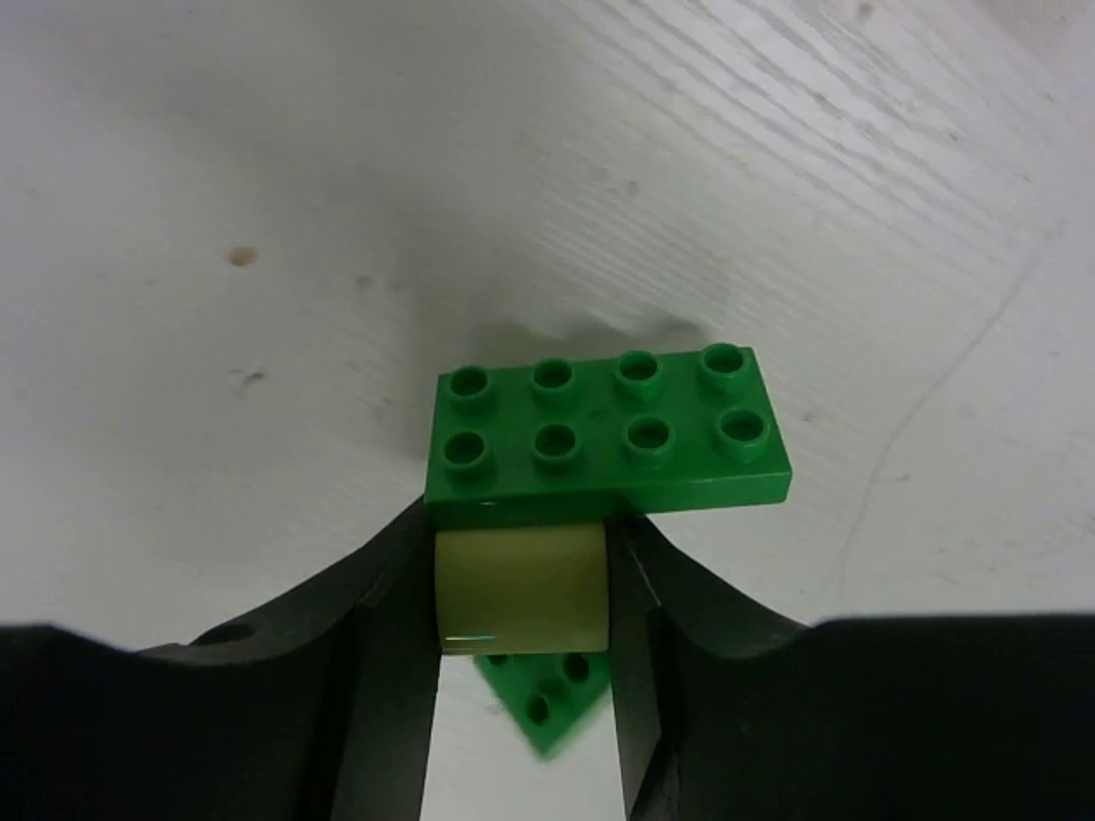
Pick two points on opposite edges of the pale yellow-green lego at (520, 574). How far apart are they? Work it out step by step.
Real size ≈ 2.3 cm
Edges: (519, 529), (524, 654)
Size in the image = √((524 − 519)² + (654 − 529)²) = 125 px
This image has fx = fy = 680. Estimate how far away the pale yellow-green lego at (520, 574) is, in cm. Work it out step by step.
Distance from the camera = focal length × real size ÷ size in the image = 680 × 2.3 ÷ 125 = 12.5 cm
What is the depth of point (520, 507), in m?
0.12
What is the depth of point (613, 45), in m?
0.12
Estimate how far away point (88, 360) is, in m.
0.14
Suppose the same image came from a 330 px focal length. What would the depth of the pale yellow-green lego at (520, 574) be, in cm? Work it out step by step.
Distance from the camera = focal length × real size ÷ size in the image = 330 × 2.3 ÷ 125 = 6.1 cm
